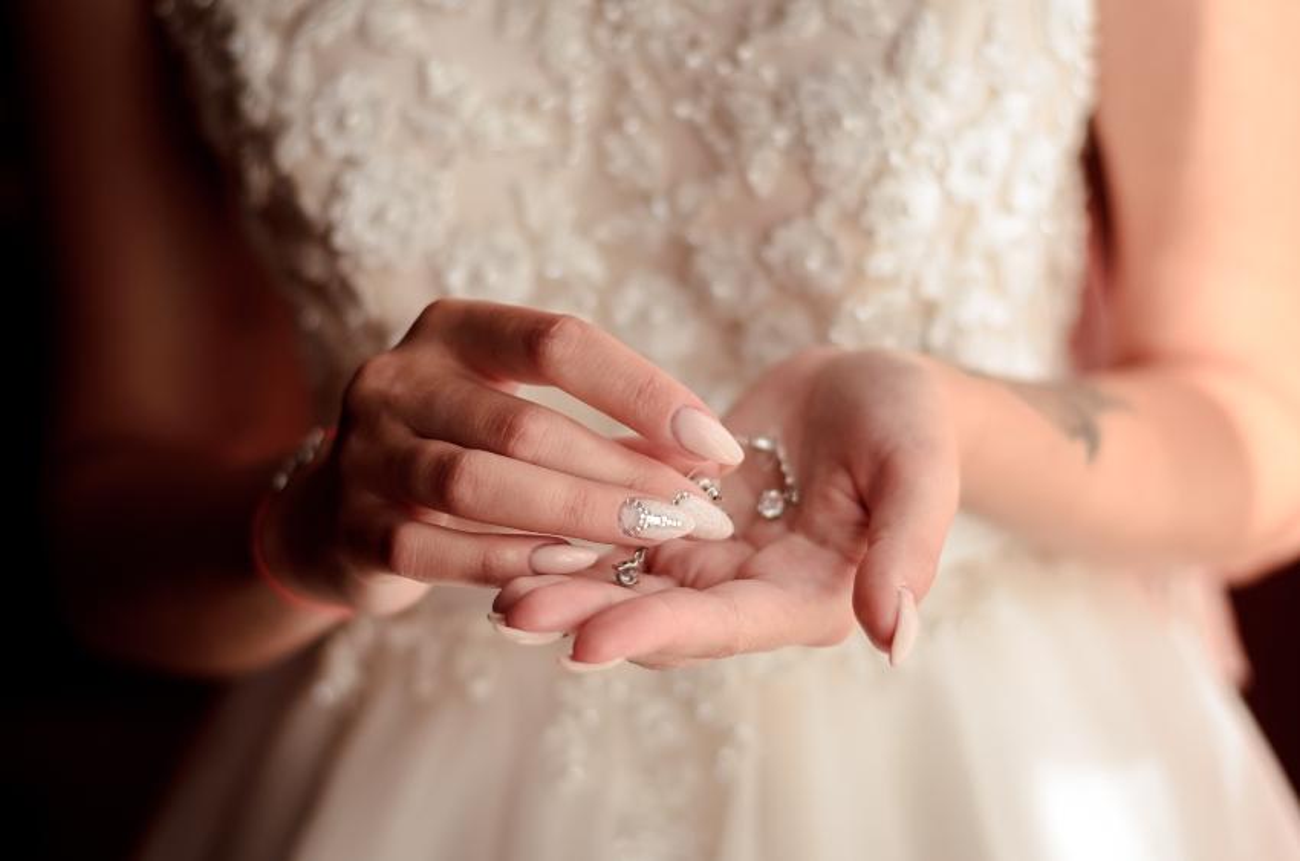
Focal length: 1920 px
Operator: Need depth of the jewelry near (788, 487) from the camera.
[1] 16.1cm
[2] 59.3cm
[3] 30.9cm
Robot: 2
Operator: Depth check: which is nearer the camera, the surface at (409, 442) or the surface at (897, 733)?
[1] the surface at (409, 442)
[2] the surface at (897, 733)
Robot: 1
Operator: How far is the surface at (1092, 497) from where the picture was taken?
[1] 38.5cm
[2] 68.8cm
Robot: 2
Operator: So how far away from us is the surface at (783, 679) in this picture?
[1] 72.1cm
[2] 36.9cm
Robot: 1
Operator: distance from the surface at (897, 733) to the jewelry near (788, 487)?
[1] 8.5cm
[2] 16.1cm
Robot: 2
